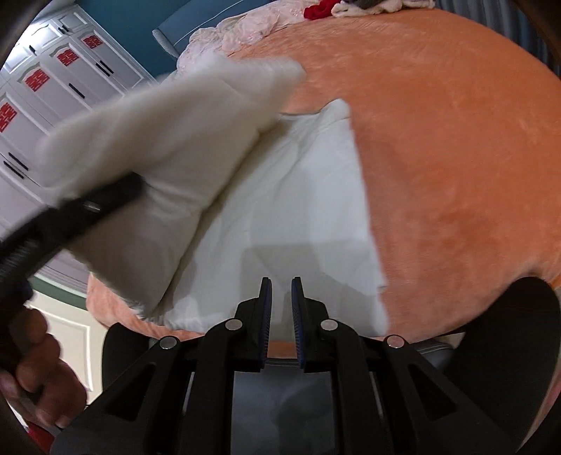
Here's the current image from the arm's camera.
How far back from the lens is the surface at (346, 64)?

35.8 cm

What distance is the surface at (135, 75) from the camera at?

136.4 cm

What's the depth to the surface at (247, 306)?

9.2 cm

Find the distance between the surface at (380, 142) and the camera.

22.9 cm

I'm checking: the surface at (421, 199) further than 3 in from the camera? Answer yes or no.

yes

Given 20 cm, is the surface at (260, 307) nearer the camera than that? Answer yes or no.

yes

